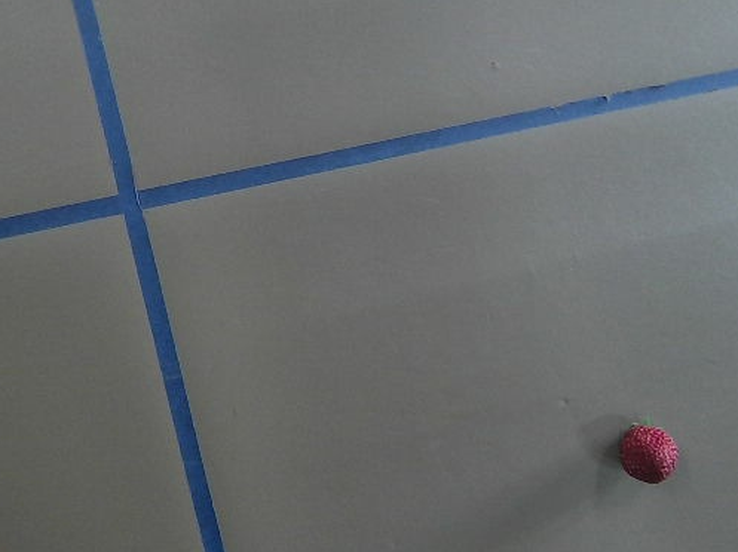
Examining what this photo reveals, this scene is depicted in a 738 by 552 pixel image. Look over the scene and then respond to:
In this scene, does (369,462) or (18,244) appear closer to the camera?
(18,244)

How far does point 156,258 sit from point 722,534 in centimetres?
35.9

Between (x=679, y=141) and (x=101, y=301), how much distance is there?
32.9cm

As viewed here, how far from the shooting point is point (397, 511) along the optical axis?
1.237 ft

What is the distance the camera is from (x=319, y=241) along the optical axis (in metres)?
0.37

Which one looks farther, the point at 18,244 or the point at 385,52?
the point at 385,52

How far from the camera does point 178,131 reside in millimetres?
354

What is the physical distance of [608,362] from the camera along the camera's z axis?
39.3 cm

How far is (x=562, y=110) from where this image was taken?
15.17 inches

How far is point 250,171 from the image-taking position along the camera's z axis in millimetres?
361

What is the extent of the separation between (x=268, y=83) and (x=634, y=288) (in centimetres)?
23.3

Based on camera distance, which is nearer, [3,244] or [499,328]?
[3,244]

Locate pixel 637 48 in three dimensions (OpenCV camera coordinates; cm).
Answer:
(15.1, -12.8, 39.1)

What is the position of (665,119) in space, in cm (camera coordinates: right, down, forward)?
(16.9, -8.9, 39.5)

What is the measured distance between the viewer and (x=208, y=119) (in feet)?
1.17

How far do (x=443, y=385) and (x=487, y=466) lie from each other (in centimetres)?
5.3

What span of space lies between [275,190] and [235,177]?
2.2cm

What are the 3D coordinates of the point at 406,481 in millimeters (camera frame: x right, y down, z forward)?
(20, 112, 377)

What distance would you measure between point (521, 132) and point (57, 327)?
26.6 cm

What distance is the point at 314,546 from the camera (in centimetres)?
37.1

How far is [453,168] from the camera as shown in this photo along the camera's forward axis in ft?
1.24
